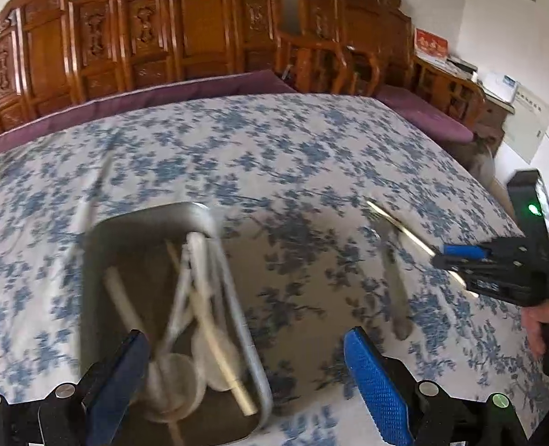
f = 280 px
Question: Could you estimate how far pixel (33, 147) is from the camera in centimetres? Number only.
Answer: 44.4

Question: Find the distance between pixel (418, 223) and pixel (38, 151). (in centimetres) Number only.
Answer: 71.3

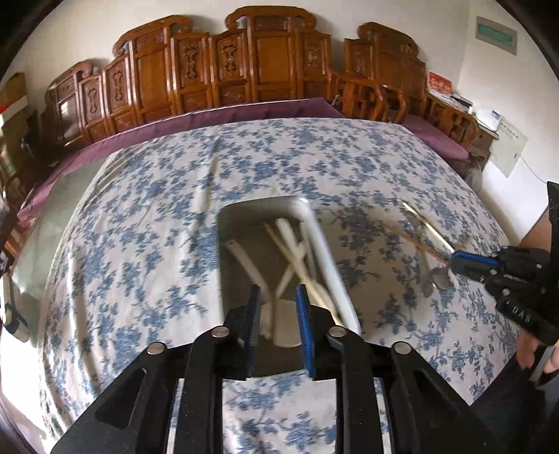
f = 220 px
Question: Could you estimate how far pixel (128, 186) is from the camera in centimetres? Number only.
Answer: 39.6

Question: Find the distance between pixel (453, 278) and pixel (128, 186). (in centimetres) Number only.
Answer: 67.7

